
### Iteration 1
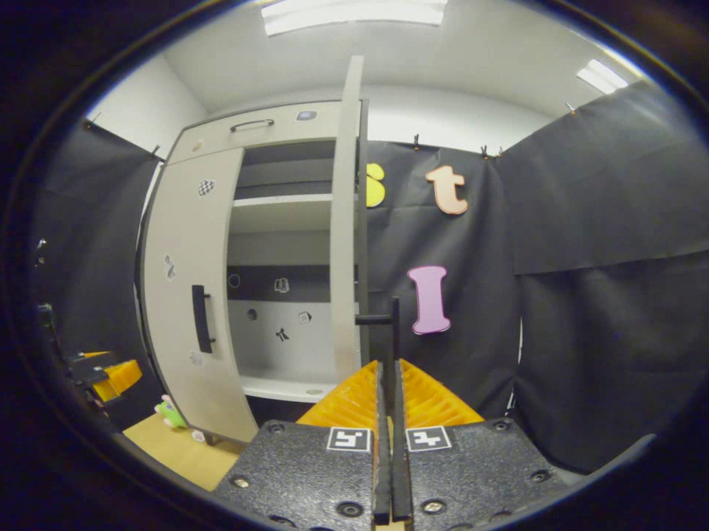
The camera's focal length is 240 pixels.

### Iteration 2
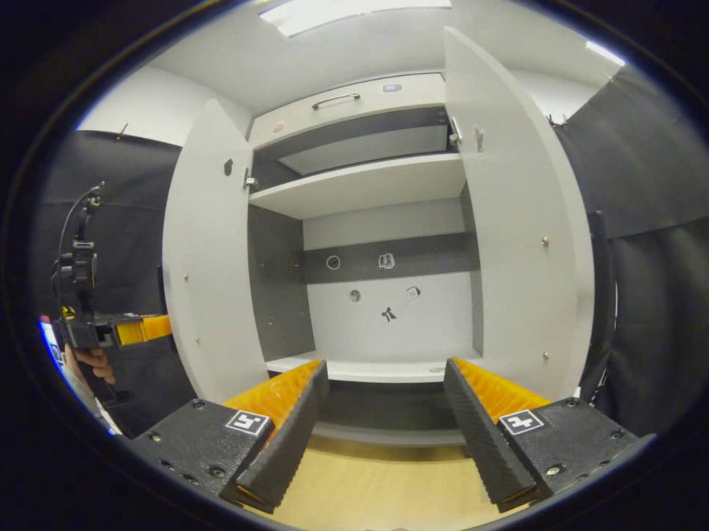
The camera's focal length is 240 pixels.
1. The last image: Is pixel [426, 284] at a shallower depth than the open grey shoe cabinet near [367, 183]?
No.
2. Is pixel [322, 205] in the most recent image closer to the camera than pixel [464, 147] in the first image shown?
Yes.
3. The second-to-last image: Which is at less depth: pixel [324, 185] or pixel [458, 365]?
Pixel [324, 185].
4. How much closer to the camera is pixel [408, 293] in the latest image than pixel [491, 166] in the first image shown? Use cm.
31.9 cm.
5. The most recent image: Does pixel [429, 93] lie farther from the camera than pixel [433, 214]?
No.
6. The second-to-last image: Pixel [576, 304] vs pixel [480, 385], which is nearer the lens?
Pixel [576, 304].
